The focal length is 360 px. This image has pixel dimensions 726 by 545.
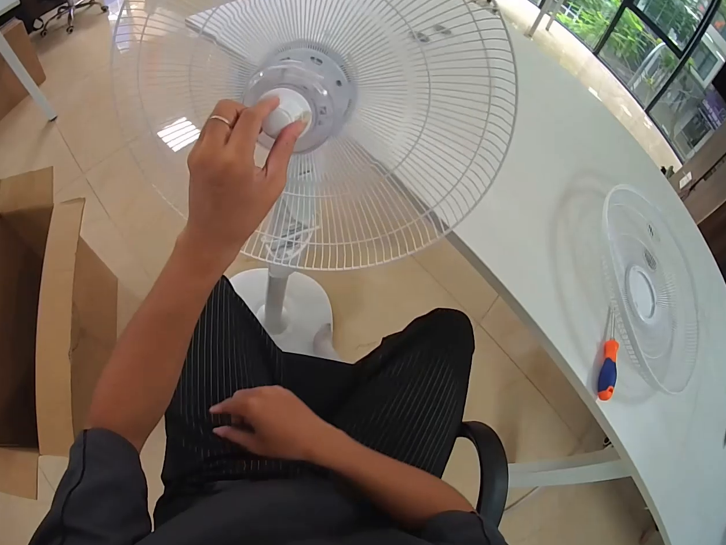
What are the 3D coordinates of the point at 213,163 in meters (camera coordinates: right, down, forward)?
(-0.103, -0.077, 0.226)

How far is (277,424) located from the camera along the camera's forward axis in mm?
355

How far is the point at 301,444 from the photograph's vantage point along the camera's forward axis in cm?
35.4

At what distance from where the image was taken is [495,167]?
1.162ft

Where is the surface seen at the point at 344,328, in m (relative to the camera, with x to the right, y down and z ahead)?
(-0.065, 0.202, 1.274)

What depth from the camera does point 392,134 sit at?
15.30 inches

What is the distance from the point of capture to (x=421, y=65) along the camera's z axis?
1.062ft

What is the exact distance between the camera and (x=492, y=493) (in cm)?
46.9

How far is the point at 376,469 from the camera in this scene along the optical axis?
1.190 feet

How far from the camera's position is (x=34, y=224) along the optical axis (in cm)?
62.2

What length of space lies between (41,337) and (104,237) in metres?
0.820

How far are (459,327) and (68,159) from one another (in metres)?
1.854

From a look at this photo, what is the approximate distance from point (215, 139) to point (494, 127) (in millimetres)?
276

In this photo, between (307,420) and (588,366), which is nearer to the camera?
(307,420)

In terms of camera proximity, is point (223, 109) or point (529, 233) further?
point (529, 233)

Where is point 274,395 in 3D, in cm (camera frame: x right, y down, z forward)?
(-9.5, 14.0, 37.6)

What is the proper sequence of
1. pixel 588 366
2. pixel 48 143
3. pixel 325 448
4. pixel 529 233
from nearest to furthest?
pixel 325 448
pixel 588 366
pixel 529 233
pixel 48 143

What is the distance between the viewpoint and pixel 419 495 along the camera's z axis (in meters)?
0.353

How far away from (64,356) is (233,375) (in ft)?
1.271

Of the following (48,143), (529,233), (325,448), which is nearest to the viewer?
(325,448)

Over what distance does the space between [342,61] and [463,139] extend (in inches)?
6.11

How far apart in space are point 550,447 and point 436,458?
3.872 ft

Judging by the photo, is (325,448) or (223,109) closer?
(223,109)
